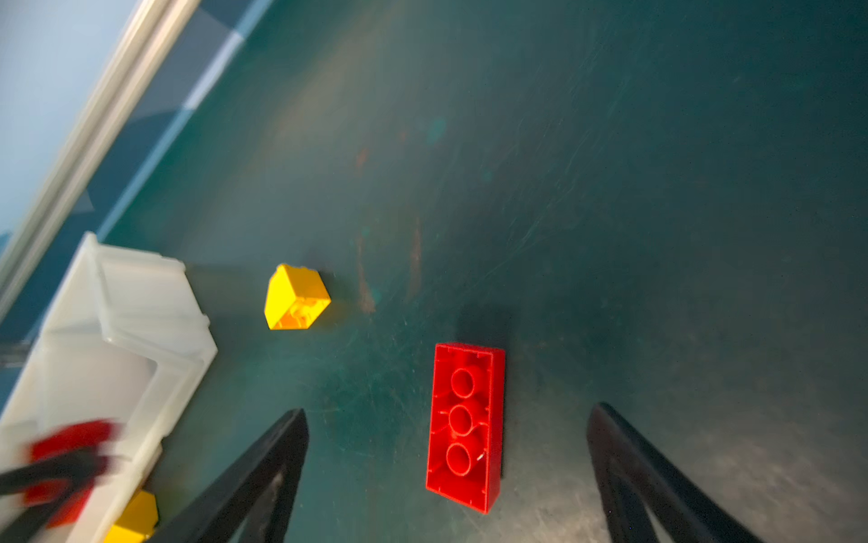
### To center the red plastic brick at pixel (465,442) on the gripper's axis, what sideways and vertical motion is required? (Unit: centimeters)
1.6 cm right and 5.6 cm down.

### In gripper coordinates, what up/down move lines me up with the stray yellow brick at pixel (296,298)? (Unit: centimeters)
3.3 cm down.

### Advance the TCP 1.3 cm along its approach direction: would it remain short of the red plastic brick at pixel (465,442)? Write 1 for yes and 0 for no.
1

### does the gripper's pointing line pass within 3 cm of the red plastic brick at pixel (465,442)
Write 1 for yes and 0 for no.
0

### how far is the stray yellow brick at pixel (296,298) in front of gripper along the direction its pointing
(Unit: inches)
4.4 in.

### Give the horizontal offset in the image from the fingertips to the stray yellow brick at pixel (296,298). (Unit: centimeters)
9.3 cm left.

